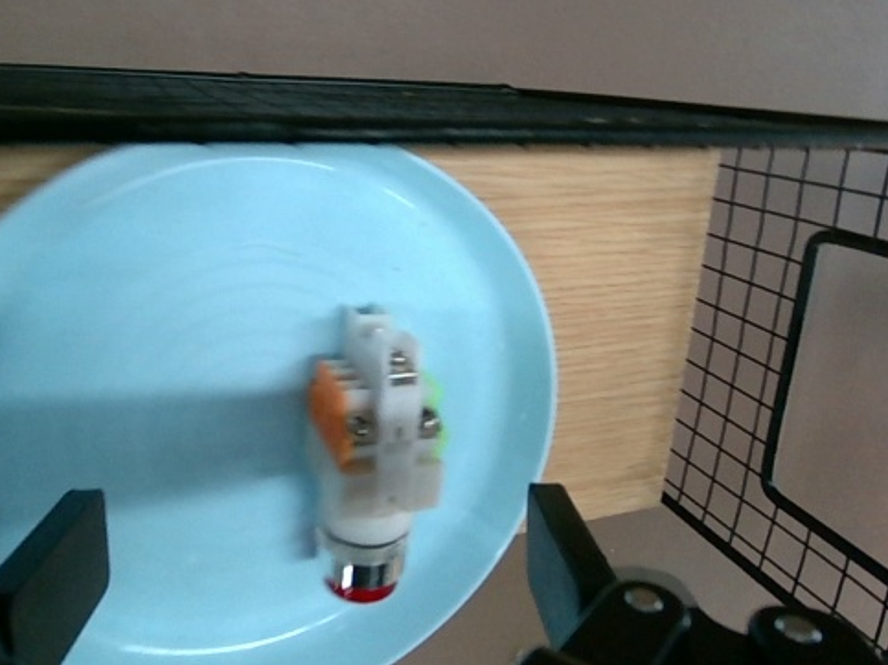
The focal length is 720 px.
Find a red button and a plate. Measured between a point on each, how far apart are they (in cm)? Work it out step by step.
Red button: pixel (375, 447), depth ≈ 21.7 cm
Plate: pixel (124, 337), depth ≈ 20.0 cm
Gap across the image ≈ 8.0 cm
Depth gap = 21.7 - 20.0 = 1.7 cm
Total distance = √(gap across the image² + depth gap²) = √(8.0² + 1.7²) = 8.2 cm
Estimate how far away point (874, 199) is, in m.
0.507
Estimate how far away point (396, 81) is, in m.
0.369
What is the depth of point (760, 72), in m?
0.445
